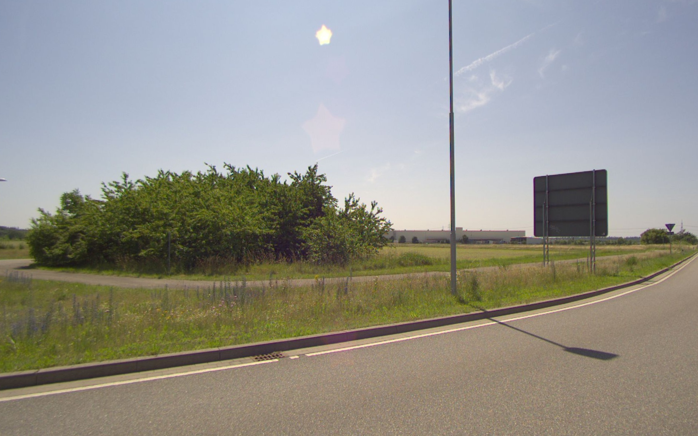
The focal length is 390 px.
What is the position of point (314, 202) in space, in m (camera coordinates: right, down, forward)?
(-2.58, -1.14, 29.55)

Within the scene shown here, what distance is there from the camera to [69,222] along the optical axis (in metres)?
27.6

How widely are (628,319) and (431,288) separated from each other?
13.3 feet

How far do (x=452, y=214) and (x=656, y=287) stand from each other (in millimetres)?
7542

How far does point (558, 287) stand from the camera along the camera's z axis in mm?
11741

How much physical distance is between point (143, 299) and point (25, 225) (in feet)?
90.5

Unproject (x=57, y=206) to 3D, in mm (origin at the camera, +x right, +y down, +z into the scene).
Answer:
(-23858, -943, 31910)

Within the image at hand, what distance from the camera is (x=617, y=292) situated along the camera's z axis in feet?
37.1

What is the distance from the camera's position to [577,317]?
25.7 feet

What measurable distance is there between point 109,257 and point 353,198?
18229 millimetres

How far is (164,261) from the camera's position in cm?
2414

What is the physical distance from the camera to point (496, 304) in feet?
28.9

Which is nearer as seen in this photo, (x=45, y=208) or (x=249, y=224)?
(x=249, y=224)

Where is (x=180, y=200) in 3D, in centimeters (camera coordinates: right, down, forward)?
(-1054, -104, 2452)

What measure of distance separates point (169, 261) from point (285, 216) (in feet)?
24.2

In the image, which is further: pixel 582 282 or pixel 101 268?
pixel 101 268

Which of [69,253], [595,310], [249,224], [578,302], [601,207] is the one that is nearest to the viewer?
[595,310]

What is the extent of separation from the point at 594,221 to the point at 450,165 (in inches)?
488

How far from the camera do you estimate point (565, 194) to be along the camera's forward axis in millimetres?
19414

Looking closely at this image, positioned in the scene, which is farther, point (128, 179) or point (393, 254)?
point (128, 179)

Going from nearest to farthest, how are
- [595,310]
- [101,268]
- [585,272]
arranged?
[595,310]
[585,272]
[101,268]

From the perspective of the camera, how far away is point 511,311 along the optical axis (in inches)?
342

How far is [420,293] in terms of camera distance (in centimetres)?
969
